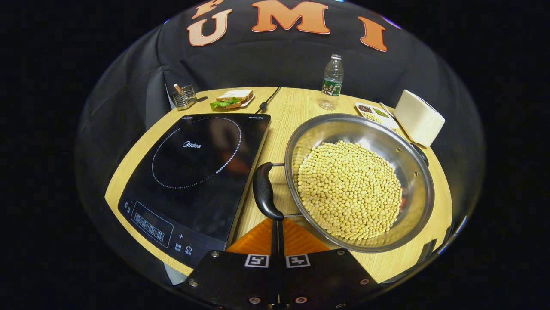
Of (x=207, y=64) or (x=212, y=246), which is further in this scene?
(x=207, y=64)

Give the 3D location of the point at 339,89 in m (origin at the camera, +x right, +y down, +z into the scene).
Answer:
(0.189, -0.230, 0.331)

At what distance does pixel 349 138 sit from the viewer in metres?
0.263

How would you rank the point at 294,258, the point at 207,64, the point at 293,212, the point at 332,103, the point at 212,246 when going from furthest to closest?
1. the point at 207,64
2. the point at 332,103
3. the point at 293,212
4. the point at 212,246
5. the point at 294,258

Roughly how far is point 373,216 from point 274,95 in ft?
1.683

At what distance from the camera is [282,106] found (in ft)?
1.342

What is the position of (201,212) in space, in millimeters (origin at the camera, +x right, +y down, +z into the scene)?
(-89, 73, 137)

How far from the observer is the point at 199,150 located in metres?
0.209

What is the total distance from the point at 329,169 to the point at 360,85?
589 millimetres

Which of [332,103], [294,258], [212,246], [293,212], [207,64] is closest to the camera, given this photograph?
[294,258]

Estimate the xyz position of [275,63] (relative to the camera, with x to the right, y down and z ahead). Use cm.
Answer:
(-0.1, -49.7, 49.8)

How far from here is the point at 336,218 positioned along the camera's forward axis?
6.43 inches

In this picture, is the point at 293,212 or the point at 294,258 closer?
the point at 294,258

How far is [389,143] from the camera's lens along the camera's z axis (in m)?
0.218

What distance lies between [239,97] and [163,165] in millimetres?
311

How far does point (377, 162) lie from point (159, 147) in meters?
0.452

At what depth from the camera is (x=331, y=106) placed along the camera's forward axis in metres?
0.383

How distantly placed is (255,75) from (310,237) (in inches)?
28.60

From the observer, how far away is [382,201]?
16.8cm

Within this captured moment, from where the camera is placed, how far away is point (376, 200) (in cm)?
17.2

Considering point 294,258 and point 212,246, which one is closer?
point 294,258

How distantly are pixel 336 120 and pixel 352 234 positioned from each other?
23.0 centimetres

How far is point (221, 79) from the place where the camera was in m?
0.604
